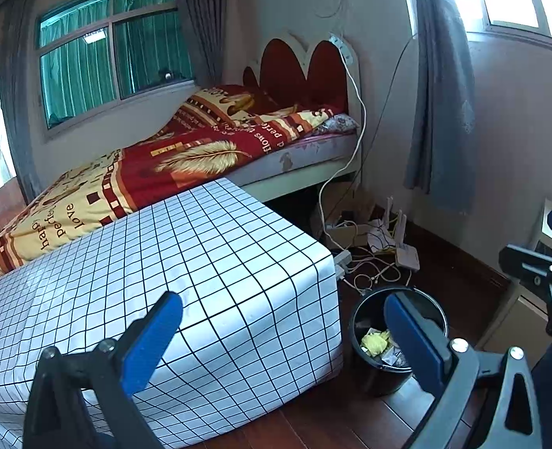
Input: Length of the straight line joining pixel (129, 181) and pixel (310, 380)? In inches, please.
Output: That's roughly 31.6 in.
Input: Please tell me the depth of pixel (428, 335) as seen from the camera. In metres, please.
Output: Roughly 0.071 m from the viewpoint.
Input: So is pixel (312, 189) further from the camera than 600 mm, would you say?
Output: Yes
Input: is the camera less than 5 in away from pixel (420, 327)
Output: Yes
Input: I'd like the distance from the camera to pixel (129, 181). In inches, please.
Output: 27.7 in, roughly.
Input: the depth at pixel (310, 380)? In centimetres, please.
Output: 46.4 cm or so.
